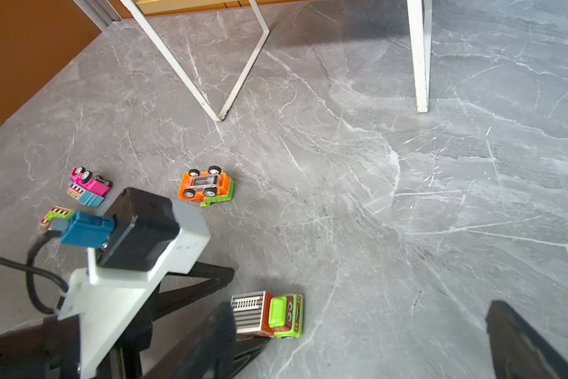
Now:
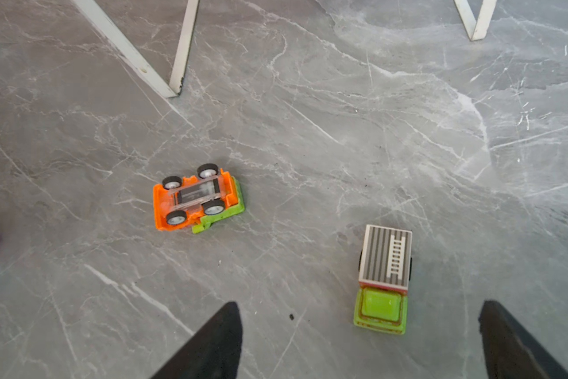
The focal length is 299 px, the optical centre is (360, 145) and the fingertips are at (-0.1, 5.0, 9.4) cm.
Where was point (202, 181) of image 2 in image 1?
[209, 175]
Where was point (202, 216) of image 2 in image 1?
[204, 196]
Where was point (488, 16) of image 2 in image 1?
[424, 97]
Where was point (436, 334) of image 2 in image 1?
[306, 305]
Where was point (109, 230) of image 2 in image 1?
[162, 194]
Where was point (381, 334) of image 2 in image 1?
[272, 297]
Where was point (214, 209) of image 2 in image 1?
[209, 193]
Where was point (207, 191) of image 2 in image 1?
[209, 181]
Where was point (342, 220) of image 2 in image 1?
[282, 219]
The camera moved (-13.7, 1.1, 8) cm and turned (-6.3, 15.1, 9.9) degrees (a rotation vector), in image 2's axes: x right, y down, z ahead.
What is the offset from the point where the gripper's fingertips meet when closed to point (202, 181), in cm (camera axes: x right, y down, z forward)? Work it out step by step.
Match in image 1: (209, 175)
Lens distortion: small
With the camera's turn undone = (209, 175) rotated by (6.3, -15.1, -9.9) degrees = (101, 182)
Shift in x = 101 − 202 = -101 px
Pixels from centre = 101 − 360 = -259 px
Depth = (focal length × move right − pixels from centre × move ahead) ÷ shift = (299 × (-13.7) − (-259) × 8) ÷ (-101) = (-4096.3 − (-2072)) ÷ (-101) = -2024.3 ÷ (-101) = 20.0 cm
Right of the camera = (x − centre x) × depth ÷ focal length = (202 − 360) × 20.0 ÷ 299 = -10.6 cm
Down from the camera = (y − centre y) × depth ÷ focal length = (181 − 145) × 20.0 ÷ 299 = 2.4 cm
Offset = (right, down, depth) − fingertips = (-10.6, 2.4, 20.0) − (-0.1, 5.0, 9.4) = (-10.5, -2.6, 10.6) cm
Between the fingers? no
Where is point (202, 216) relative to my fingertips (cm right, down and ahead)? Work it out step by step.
Match in image 1: (204, 196)
Lens distortion: small
With the camera's turn undone = (204, 196) rotated by (6.3, -15.1, -9.9) degrees = (101, 207)
Shift in x = 101 − 202 = -101 px
Pixels from centre = 101 − 360 = -259 px
Depth = (focal length × move right − pixels from centre × move ahead) ÷ shift = (299 × (-13.7) − (-259) × 8) ÷ (-101) = (-4096.3 − (-2072)) ÷ (-101) = -2024.3 ÷ (-101) = 20.0 cm
Right of the camera ≈ -10.5 cm
Down from the camera ≈ 4.5 cm
Offset = (right, down, depth) − fingertips = (-10.5, 4.5, 20.0) − (-0.1, 5.0, 9.4) = (-10.4, -0.5, 10.6) cm
Between the fingers? no
